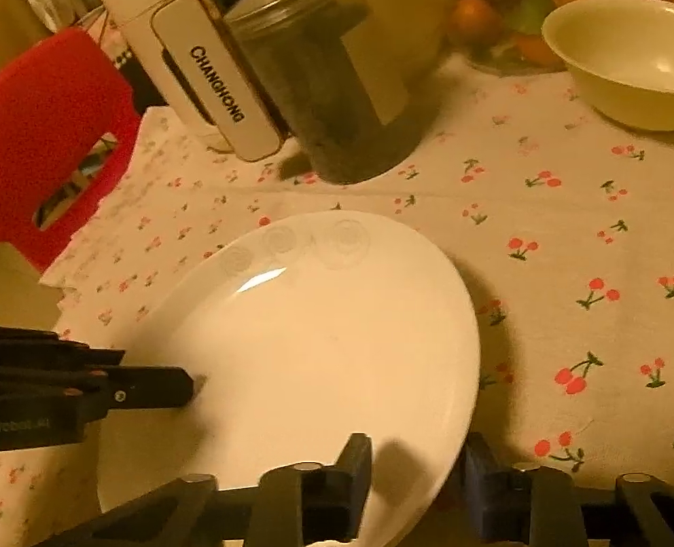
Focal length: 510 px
Find the distance between the spot at (152, 452) and the camera. Use meters. Leave out the unit.
0.192
What's the distance from my viewpoint to the red chair? Use meters. Leave out the unit.
0.578
Give a pixel on a cream bowl, and its distance along the optical axis in meters.
(647, 51), 0.241 m
